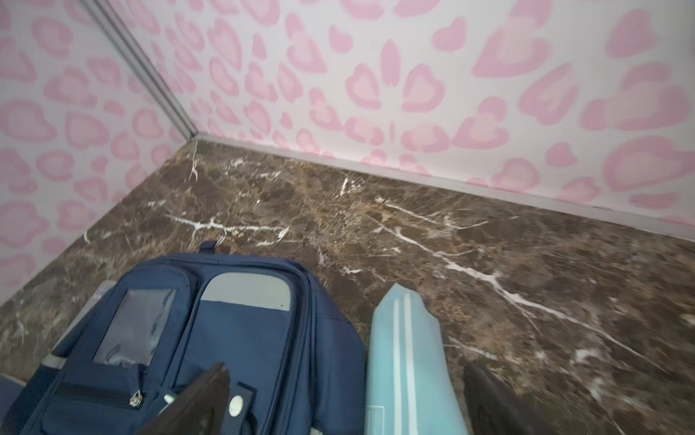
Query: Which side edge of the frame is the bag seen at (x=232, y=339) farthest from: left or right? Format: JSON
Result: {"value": "right"}
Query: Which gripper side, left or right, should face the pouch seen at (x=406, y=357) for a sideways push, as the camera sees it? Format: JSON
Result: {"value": "right"}
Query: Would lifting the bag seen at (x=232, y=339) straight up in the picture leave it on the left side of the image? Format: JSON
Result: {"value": "yes"}
